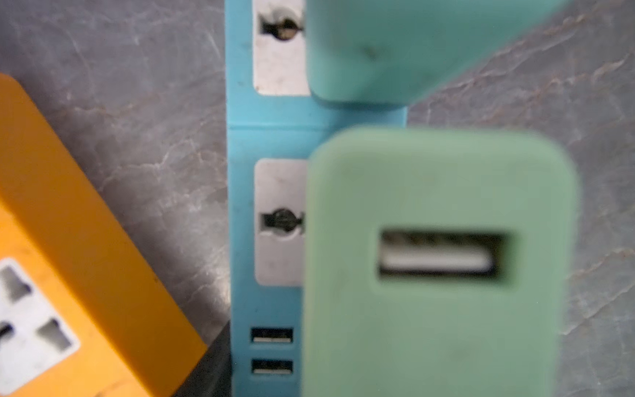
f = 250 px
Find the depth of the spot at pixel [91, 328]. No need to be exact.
Approximately 8 centimeters.

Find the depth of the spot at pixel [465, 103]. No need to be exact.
Approximately 10 centimeters.

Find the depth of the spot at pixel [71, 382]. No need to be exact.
Approximately 8 centimeters.

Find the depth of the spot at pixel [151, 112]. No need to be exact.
Approximately 9 centimeters.

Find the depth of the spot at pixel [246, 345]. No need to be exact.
Approximately 7 centimeters.

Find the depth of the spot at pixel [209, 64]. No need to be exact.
Approximately 9 centimeters.

